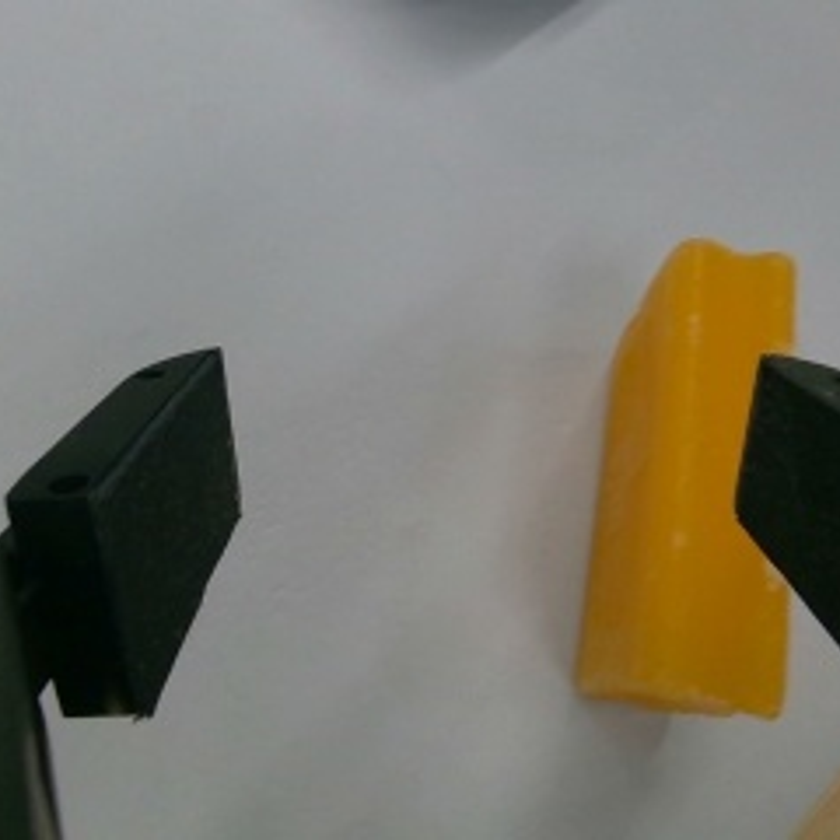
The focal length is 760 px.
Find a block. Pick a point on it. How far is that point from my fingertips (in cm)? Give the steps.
Where the fingertips would meet: pixel (471, 387), depth ~ 10.8 cm
Block: pixel (698, 491), depth ~ 16.1 cm
Ahead = object depth - fingertip depth = 16.1 - 10.8 = 5.3 cm
Right of the fingertips ~ 5.0 cm
Down from the fingertips ~ 2.0 cm
Total distance = sqrt(ahead**2 + right**2 + down**2) = sqrt(5.3**2 + 5.0**2 + 2.0**2) = 7.6 cm
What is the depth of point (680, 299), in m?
0.179
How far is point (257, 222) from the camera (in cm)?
25.4
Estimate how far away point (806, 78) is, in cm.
29.2
